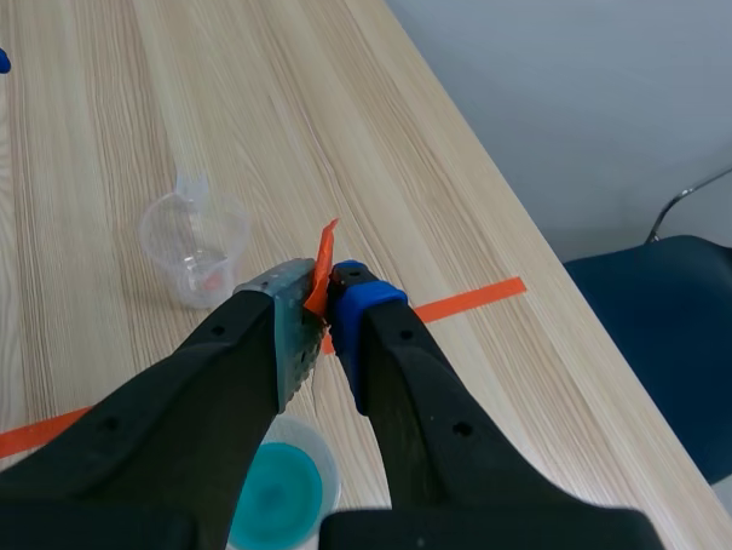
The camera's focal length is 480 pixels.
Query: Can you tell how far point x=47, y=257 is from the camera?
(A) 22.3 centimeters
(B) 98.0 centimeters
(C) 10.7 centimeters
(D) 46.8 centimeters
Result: (D)
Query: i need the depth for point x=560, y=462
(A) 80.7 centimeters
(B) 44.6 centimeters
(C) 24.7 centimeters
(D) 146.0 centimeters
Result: (B)
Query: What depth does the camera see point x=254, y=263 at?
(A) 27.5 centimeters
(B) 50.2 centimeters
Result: (B)
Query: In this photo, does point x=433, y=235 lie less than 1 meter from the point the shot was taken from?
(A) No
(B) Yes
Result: (B)
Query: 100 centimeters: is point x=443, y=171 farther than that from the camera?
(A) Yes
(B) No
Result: (B)
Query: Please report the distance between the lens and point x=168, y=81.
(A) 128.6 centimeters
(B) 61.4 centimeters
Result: (B)
